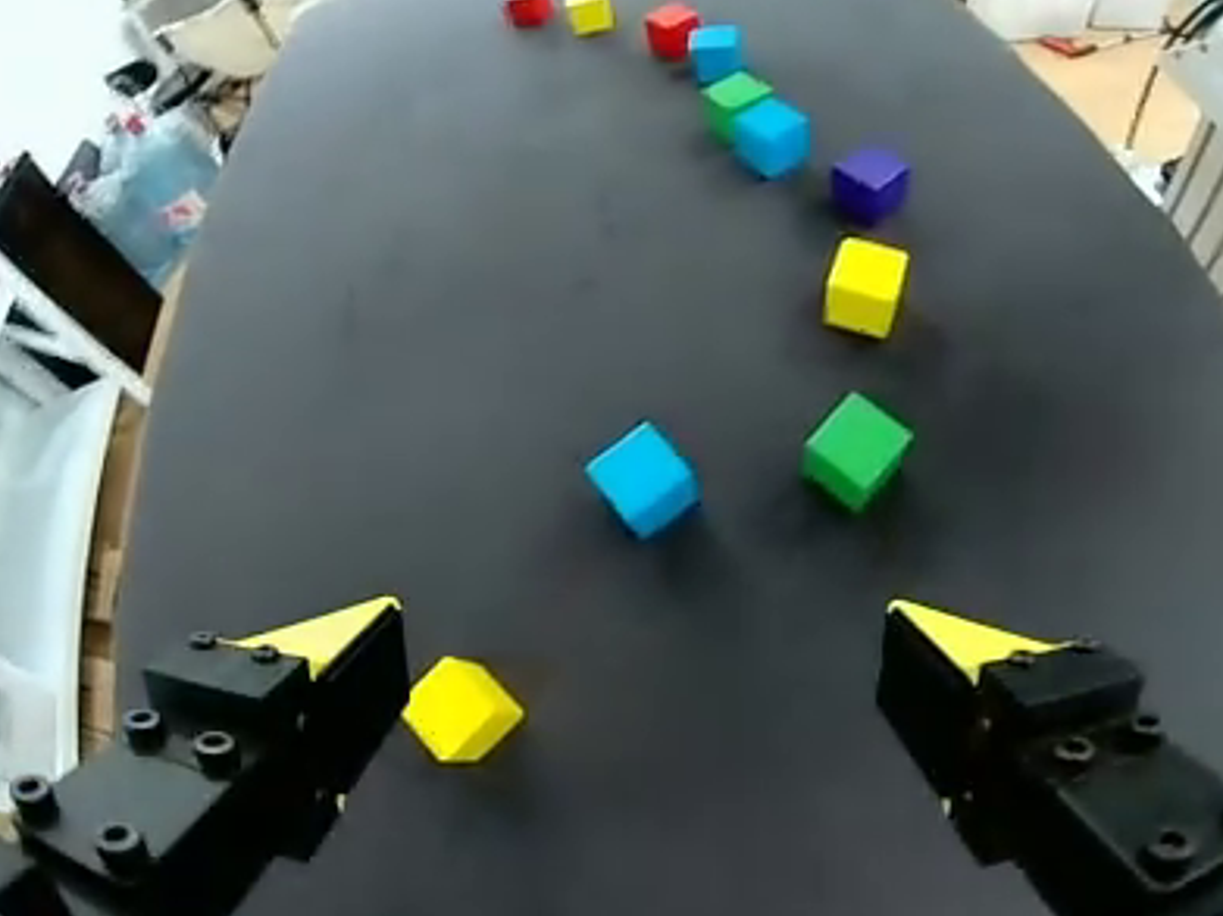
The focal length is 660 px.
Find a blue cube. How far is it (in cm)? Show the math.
Pixel: (642, 473)
Endpoints: (617, 444), (675, 518)
Apparent size = √((675 - 617)² + (518 - 444)²) = 94 px
True size ≈ 3.8 cm
Depth = focal length × true size / apparent size = 660 × 3.8 / 94 = 26.7 cm
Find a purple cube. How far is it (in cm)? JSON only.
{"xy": [871, 182], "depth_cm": 31.3}
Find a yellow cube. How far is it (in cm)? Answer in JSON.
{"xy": [864, 286], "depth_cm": 28.2}
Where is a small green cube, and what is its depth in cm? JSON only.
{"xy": [855, 448], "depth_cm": 24.5}
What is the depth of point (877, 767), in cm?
20.4
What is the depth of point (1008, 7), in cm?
152.6
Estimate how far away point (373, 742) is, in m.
0.090
